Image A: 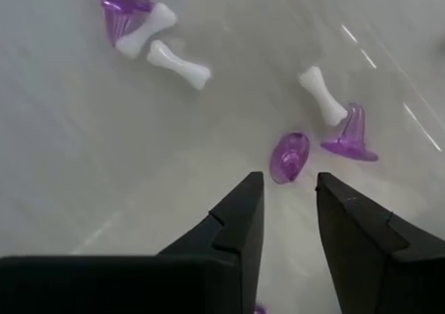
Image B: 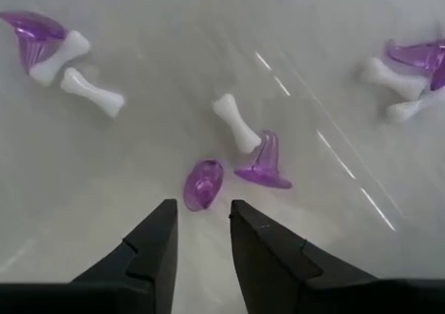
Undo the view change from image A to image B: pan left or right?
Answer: left
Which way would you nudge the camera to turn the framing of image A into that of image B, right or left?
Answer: right
